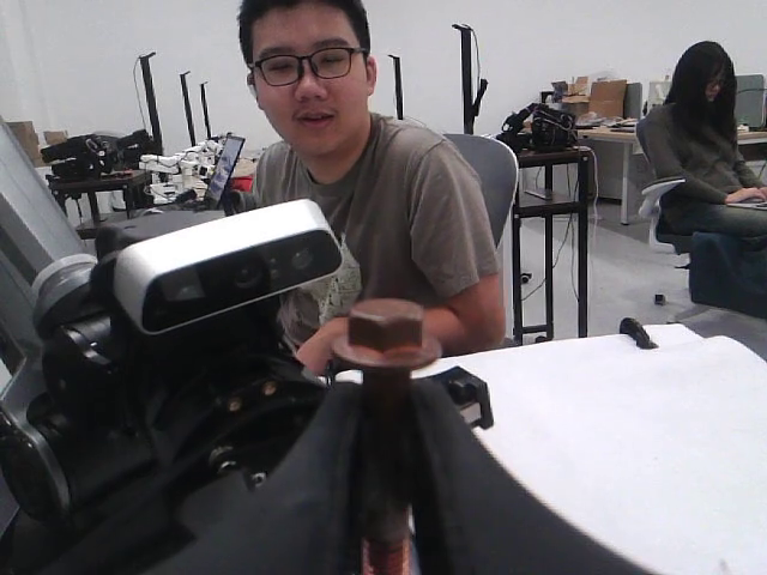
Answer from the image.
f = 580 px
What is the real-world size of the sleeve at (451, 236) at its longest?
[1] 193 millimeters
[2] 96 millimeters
1
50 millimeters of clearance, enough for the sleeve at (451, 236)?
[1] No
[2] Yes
1
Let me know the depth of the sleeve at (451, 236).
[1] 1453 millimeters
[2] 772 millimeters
2
